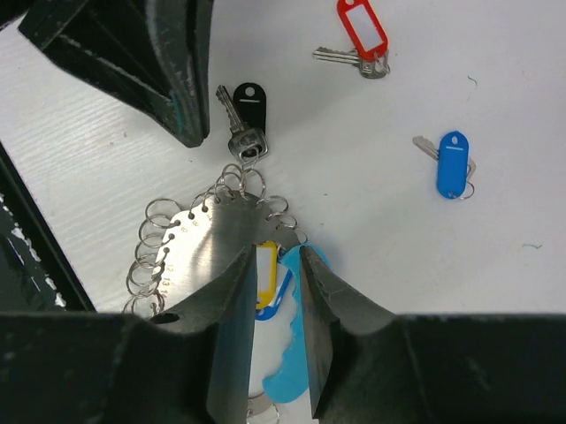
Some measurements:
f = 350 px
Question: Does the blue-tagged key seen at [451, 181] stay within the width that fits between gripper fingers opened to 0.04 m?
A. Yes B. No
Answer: A.

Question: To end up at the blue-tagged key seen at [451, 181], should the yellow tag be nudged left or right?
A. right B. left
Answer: A.

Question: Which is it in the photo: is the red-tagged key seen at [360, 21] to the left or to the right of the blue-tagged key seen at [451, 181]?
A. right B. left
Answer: B.

